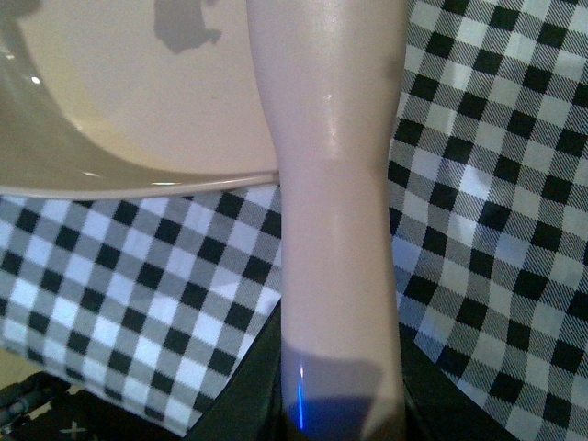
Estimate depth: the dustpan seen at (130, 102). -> The depth is 16.2 cm.
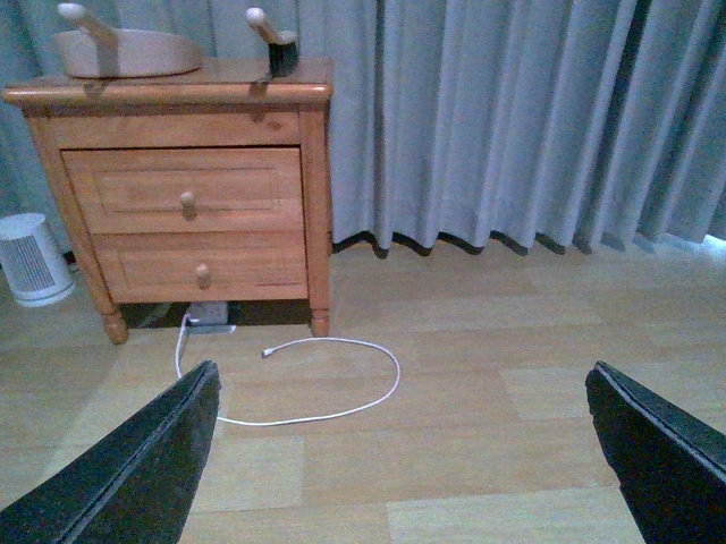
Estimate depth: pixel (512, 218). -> The depth is 107.3 cm.
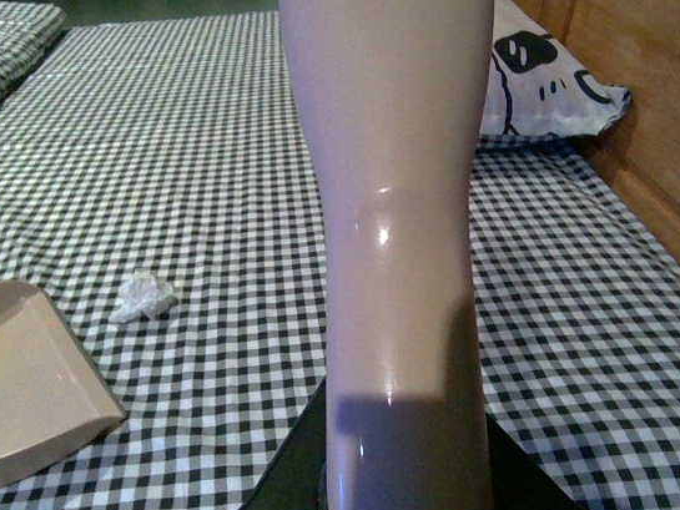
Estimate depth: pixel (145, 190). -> The depth is 73.1 cm.
